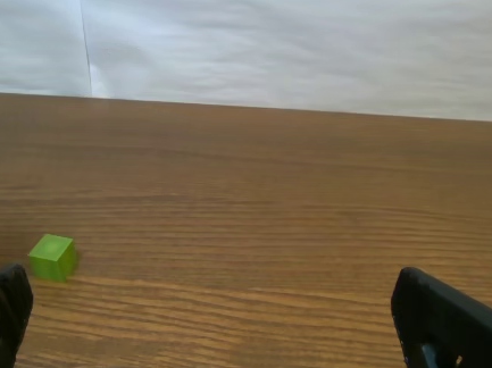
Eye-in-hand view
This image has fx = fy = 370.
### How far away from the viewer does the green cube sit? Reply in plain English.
Relative to the camera, the green cube sits at a depth of 297 mm.

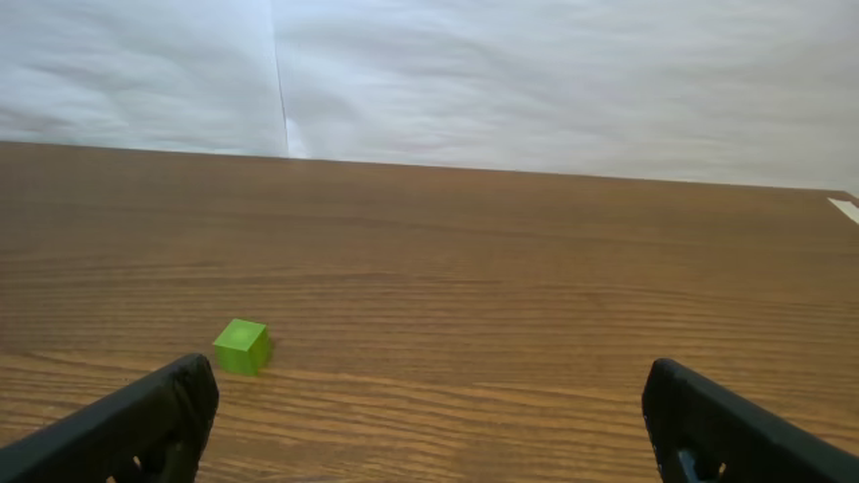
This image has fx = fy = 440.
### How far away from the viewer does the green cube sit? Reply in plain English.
Relative to the camera, the green cube sits at a depth of 299 mm.

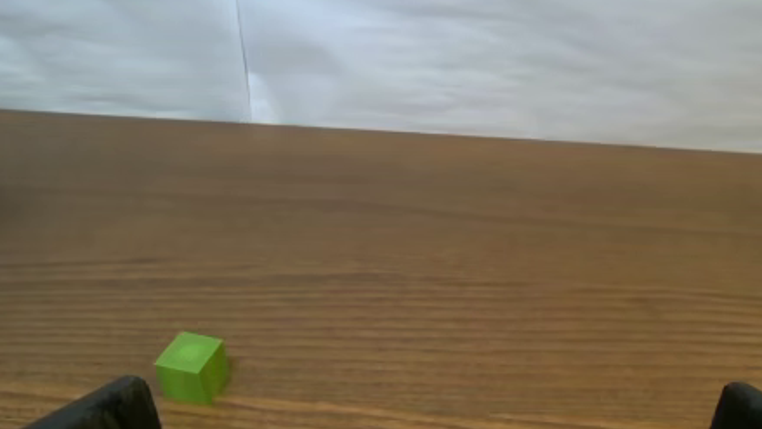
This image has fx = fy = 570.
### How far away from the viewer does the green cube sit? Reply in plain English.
Relative to the camera, the green cube sits at a depth of 297 mm.

